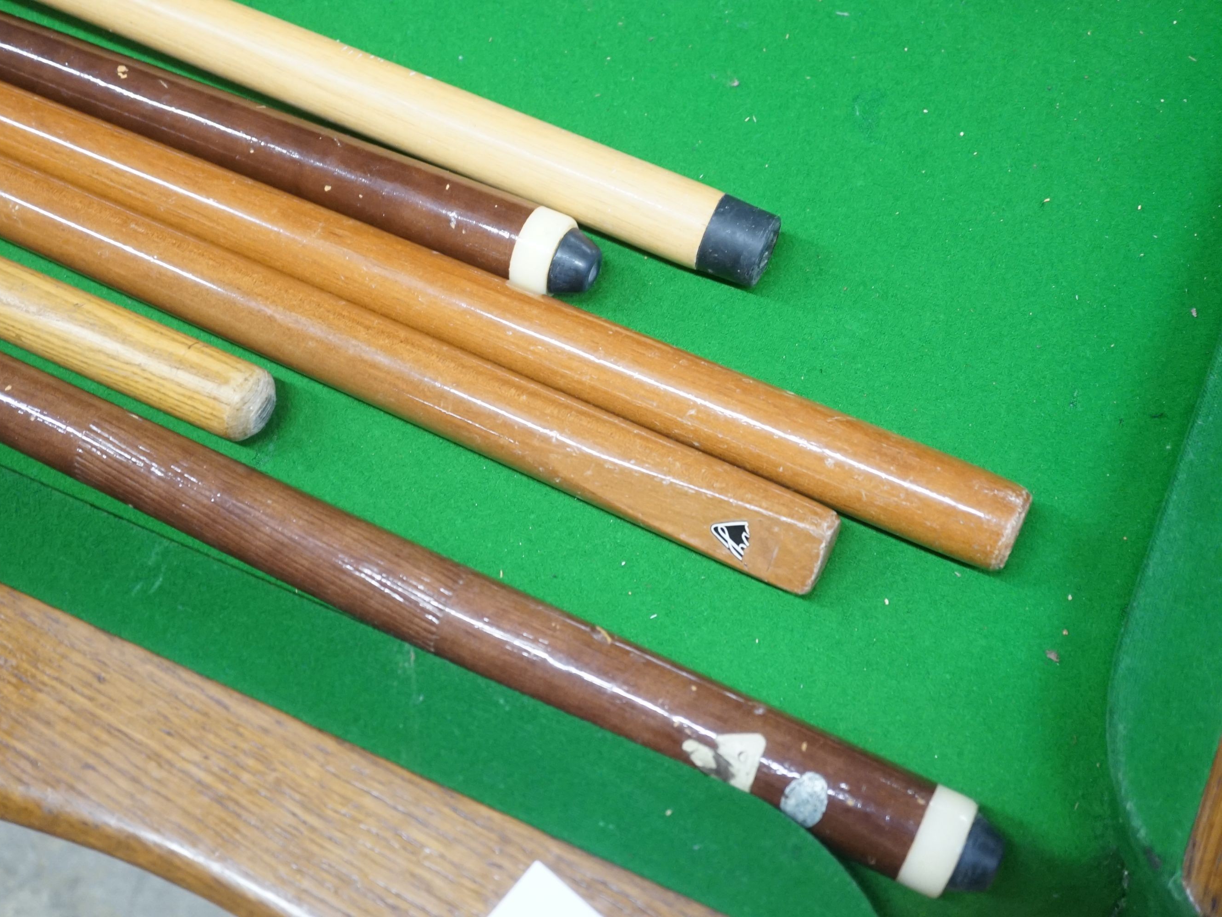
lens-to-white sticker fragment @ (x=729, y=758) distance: 23.7 inches
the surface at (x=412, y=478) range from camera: 26.3 inches
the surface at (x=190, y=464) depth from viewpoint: 25.2 inches
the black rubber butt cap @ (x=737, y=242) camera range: 25.6 inches
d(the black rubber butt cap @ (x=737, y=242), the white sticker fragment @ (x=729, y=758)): 7.3 inches
